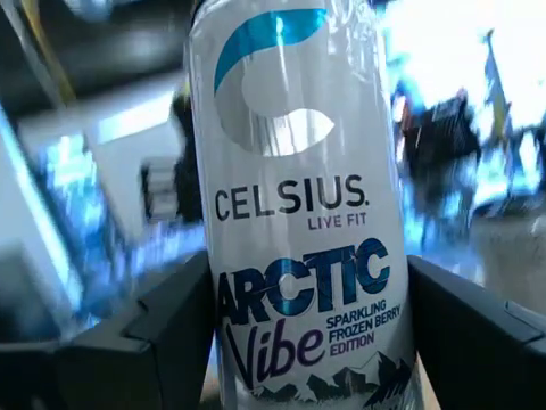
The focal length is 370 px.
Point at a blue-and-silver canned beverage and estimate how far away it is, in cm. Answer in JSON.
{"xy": [297, 171], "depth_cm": 8.0}
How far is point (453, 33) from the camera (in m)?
2.733
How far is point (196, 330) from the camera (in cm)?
6.2
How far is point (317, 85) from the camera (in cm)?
8.1
